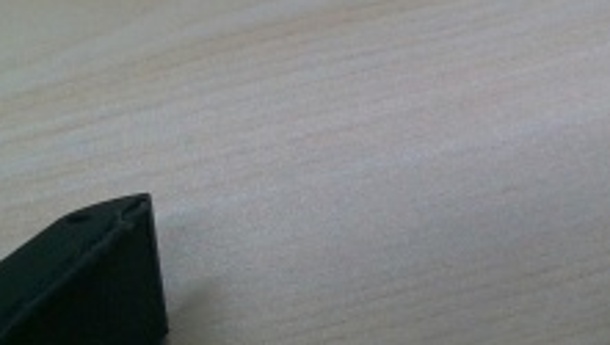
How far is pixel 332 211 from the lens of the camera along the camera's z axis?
0.110 meters

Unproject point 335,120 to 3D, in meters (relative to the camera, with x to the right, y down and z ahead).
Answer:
(0.006, -0.010, 0.118)

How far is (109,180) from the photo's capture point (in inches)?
4.70

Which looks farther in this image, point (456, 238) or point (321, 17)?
point (321, 17)

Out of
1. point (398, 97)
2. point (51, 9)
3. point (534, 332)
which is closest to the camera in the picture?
point (534, 332)

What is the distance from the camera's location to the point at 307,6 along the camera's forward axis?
132 mm

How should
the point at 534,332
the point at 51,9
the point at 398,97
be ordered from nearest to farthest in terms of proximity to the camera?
the point at 534,332 → the point at 398,97 → the point at 51,9

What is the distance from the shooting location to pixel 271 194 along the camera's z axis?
4.46 inches

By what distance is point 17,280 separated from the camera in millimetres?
71

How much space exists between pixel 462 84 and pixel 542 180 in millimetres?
26

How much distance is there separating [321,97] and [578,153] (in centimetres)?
5.1

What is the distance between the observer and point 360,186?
11.2cm

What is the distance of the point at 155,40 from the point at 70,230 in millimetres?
63

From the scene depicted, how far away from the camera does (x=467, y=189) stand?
10.8cm

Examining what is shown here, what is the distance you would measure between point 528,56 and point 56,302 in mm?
96

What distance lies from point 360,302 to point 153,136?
2.06 inches

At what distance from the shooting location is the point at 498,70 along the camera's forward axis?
0.388 feet

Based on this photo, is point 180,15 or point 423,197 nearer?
point 423,197

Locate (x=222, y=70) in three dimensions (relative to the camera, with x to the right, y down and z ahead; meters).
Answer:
(-0.016, -0.021, 0.127)

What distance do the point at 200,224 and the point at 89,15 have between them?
0.189 ft

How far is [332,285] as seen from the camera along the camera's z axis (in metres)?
0.104

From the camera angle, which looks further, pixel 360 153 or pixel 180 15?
pixel 180 15

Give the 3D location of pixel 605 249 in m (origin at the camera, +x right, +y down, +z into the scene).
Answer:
(0.053, 0.014, 0.099)
